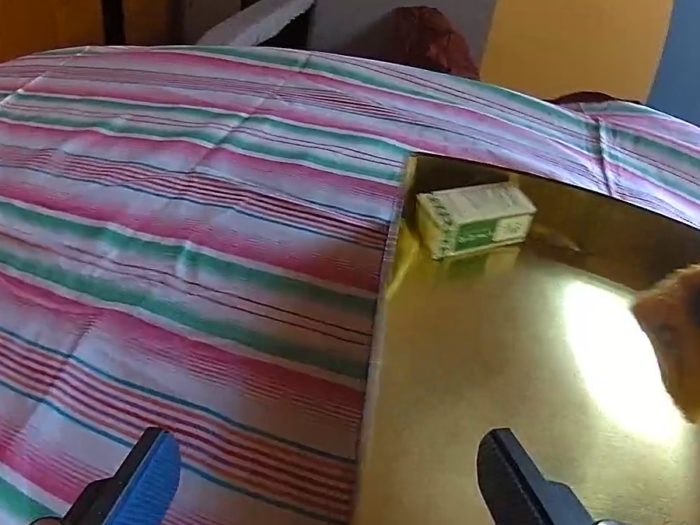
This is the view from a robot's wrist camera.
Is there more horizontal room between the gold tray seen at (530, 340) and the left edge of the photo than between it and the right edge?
Yes.
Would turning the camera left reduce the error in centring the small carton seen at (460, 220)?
No.
